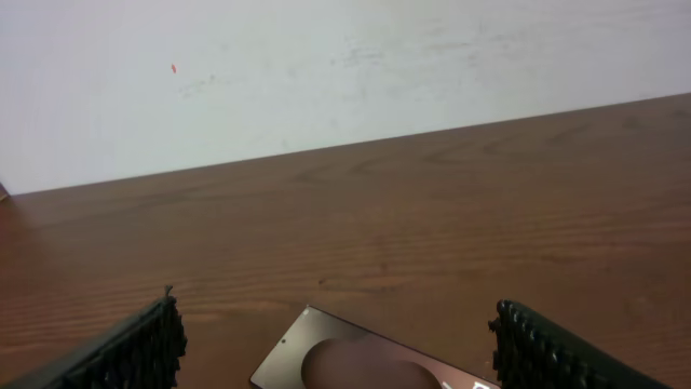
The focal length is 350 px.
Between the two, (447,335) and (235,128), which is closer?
(447,335)

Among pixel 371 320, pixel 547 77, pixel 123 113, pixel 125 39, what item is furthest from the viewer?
pixel 547 77

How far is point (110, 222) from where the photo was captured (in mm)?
487

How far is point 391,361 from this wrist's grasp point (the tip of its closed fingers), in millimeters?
180

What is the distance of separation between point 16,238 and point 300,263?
0.42 metres

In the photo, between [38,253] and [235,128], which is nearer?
[38,253]

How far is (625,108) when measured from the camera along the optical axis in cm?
61.1

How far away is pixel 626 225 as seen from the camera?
1.167ft

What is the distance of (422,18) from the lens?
0.54 metres

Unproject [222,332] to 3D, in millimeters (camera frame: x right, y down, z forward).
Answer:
(-108, 118, 301)

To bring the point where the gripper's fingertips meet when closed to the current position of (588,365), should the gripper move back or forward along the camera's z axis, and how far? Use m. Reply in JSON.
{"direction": "back", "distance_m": 0.033}

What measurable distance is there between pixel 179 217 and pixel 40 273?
16.0cm

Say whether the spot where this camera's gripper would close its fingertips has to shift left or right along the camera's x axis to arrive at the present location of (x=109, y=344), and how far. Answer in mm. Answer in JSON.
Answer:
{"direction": "left", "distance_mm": 47}

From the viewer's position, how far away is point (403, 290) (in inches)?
12.51

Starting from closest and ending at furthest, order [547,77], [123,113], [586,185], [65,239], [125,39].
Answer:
[586,185] < [65,239] < [125,39] < [123,113] < [547,77]

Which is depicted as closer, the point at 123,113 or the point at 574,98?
the point at 123,113

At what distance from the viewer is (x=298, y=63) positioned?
1.801 ft

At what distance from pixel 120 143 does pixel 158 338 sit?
0.61 m

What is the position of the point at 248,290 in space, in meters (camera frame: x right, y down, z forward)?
(-0.097, 0.093, 0.341)

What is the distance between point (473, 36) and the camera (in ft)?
1.82

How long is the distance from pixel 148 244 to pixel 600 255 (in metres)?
0.49

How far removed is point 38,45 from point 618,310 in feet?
2.50

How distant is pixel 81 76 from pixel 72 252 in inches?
10.85

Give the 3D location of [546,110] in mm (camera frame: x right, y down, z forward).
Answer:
(360, -152, 632)

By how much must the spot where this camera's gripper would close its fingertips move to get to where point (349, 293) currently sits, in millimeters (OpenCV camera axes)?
(2, 57, 227)

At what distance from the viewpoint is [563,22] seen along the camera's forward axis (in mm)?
560

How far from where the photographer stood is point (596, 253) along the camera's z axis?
1.073 ft
